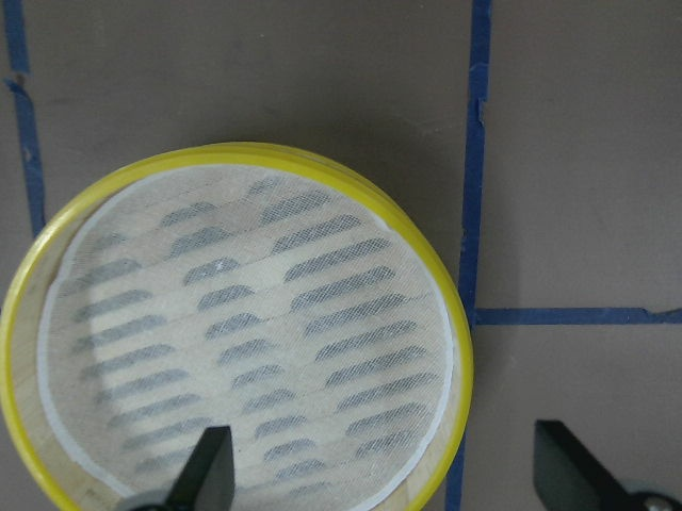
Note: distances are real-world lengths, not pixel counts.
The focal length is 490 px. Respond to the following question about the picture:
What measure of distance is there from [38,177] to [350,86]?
0.581 ft

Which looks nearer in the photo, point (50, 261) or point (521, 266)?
point (50, 261)

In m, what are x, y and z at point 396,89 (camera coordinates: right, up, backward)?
(0.026, 0.085, -0.257)

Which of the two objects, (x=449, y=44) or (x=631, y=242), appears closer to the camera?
(x=449, y=44)

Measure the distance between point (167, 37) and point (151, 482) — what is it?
245 mm

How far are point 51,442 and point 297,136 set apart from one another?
204 millimetres

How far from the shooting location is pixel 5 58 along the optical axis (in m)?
0.25

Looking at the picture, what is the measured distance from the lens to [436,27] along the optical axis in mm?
250

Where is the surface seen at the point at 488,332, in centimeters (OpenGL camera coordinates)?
(8.2, -4.7, -28.7)

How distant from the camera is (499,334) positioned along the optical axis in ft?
0.94

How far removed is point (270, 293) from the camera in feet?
0.85

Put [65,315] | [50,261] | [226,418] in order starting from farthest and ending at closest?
[226,418] > [65,315] > [50,261]

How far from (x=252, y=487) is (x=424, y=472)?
0.10 meters

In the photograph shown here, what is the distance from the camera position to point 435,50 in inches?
9.94

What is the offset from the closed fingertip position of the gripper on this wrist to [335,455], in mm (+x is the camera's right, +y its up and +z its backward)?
(-18, -54, -117)

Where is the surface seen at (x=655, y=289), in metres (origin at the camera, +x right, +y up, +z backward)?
(0.175, -0.021, -0.279)

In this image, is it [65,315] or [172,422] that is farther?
[172,422]

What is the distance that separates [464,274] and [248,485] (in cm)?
17.4

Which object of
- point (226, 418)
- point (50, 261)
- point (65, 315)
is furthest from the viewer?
point (226, 418)

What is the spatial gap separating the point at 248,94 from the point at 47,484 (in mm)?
223

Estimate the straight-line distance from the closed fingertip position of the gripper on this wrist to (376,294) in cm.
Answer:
10.2

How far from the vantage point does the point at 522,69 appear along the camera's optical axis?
25.4cm

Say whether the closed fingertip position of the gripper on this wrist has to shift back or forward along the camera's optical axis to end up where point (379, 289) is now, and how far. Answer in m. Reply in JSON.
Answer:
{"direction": "forward", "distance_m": 0.093}

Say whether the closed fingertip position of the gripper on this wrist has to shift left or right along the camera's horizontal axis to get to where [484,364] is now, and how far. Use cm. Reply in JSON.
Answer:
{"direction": "right", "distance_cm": 7.0}

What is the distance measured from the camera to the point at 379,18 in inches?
9.81

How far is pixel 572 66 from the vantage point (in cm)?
25.2

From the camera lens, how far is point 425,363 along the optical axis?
26.0cm
